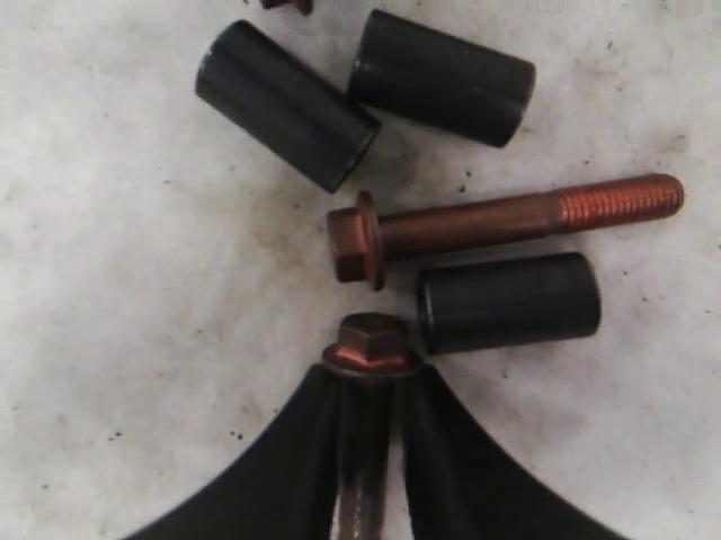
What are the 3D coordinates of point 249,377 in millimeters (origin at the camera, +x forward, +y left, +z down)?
(122, 24, 29)

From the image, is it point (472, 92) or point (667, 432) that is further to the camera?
point (667, 432)

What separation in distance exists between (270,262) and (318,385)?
0.03 metres

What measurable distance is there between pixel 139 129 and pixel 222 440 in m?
0.07

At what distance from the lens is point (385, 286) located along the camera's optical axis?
122 mm

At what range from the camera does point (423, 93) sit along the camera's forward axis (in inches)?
4.16

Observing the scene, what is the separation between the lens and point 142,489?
4.82 inches

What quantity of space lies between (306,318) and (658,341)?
0.256 ft

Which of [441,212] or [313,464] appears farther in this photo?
[441,212]

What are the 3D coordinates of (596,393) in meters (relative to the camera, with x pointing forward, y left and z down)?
(0.125, -0.052, 0.033)

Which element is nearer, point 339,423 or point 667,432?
point 339,423

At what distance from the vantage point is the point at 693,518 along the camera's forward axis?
127mm

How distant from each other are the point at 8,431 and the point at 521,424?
0.366 ft

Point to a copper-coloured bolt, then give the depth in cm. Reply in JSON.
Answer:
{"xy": [371, 343], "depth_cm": 10.7}

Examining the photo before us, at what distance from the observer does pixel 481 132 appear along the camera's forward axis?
10.9cm

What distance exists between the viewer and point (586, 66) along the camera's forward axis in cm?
12.0

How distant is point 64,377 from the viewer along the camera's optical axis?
12.0 cm

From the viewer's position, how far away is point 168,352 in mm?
121
